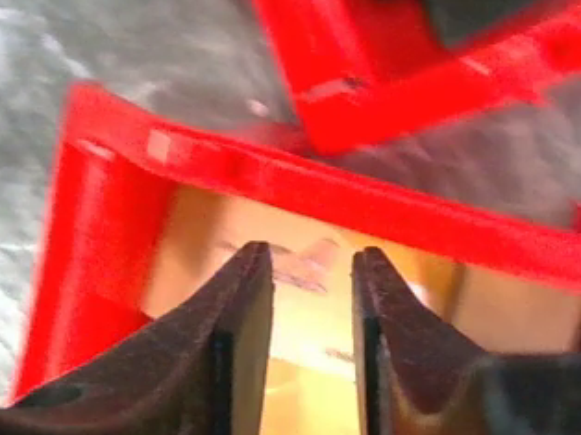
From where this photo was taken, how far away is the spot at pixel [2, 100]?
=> 8.9 inches
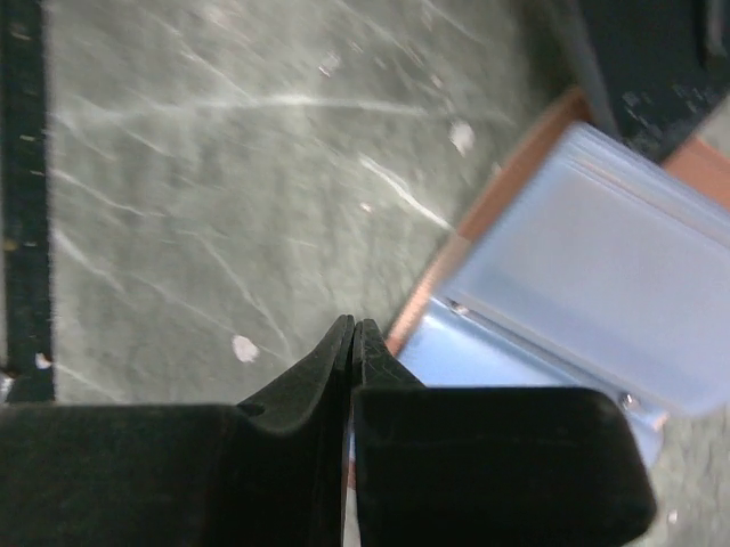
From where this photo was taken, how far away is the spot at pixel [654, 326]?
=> 5.2 inches
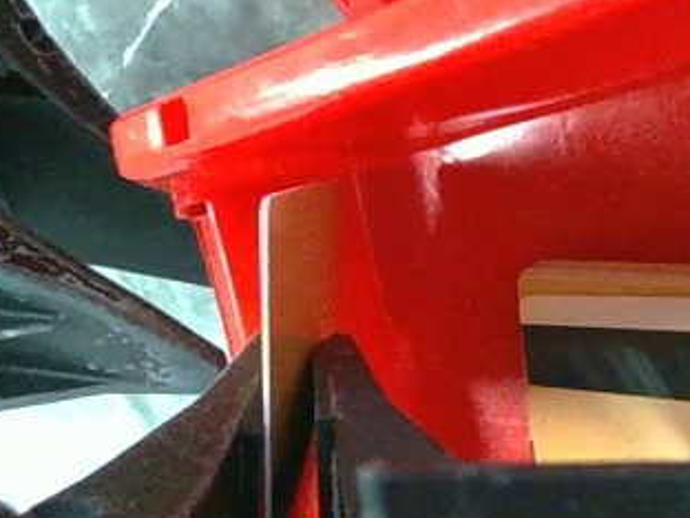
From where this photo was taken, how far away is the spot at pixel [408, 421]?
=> 3.9 inches
